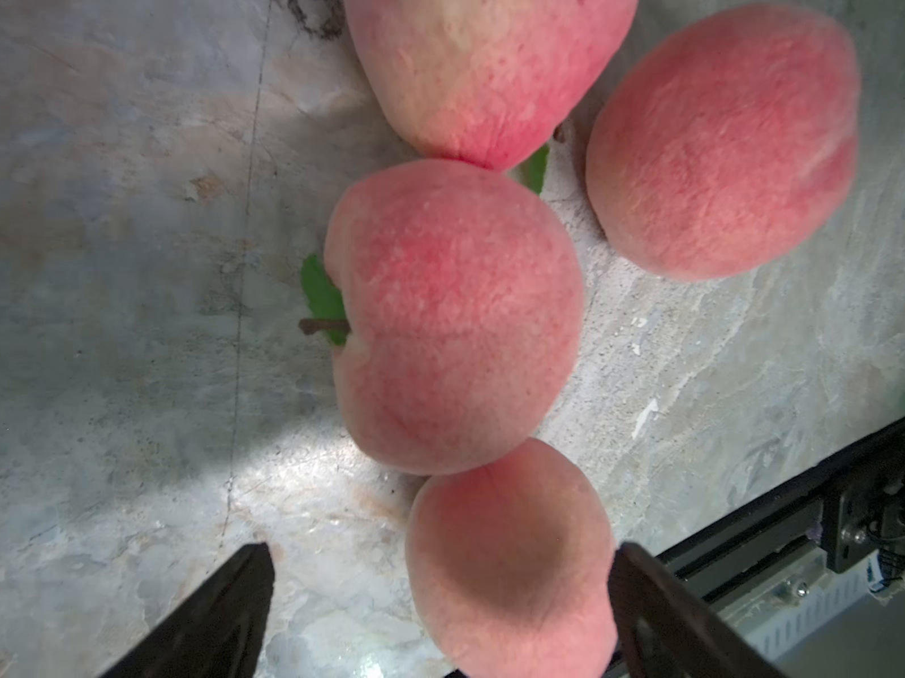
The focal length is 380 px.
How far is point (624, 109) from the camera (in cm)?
12.3
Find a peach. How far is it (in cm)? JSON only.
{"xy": [724, 147], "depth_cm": 10.5}
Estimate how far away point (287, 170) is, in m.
0.126
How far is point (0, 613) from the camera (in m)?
0.122
